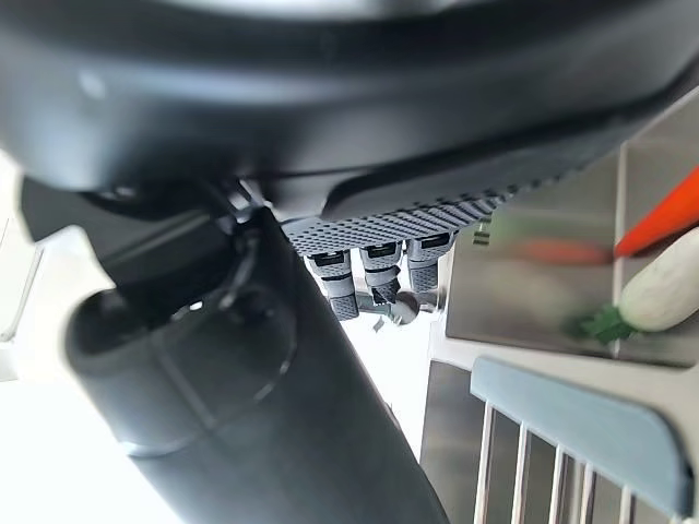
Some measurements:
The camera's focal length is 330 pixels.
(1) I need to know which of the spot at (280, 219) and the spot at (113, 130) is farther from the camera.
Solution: The spot at (280, 219)
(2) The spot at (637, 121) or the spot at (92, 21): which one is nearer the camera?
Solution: The spot at (92, 21)
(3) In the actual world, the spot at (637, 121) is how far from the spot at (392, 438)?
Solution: 8.4 centimeters
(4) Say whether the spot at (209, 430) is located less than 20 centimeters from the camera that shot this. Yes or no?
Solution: Yes
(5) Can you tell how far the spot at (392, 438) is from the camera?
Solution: 8.1 centimeters
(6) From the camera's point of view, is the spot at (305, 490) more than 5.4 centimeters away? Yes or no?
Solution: Yes
